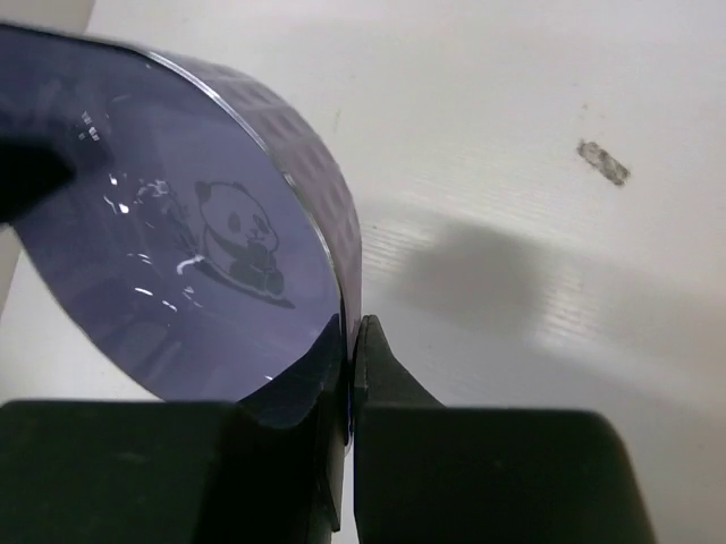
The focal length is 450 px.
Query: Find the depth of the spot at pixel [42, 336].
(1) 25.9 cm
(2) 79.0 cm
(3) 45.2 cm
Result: 3
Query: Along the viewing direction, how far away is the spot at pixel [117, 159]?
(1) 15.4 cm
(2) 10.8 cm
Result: 1
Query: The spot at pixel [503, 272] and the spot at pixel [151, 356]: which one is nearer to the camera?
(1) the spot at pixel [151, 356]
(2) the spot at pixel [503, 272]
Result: 1
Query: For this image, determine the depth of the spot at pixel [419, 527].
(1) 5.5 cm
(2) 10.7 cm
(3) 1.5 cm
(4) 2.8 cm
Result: 4
